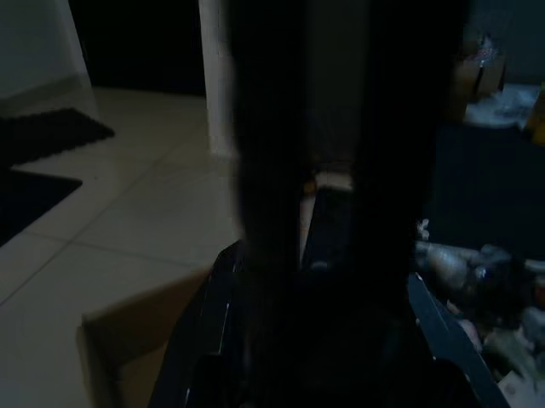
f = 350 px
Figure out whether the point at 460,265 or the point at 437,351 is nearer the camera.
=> point at 437,351
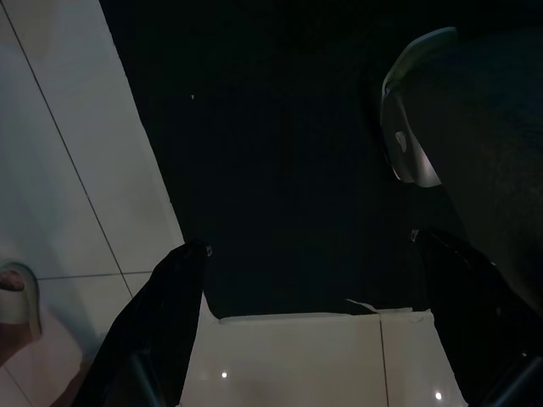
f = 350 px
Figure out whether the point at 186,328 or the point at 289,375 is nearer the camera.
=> point at 186,328
